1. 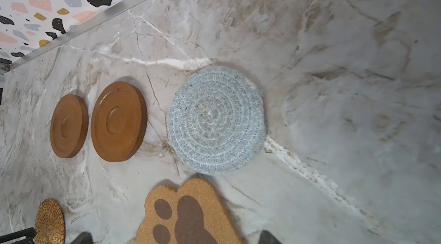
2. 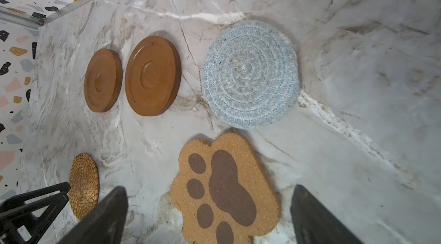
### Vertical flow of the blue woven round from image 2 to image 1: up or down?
down

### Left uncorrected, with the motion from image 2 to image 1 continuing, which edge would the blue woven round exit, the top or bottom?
bottom

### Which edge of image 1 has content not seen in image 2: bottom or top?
top

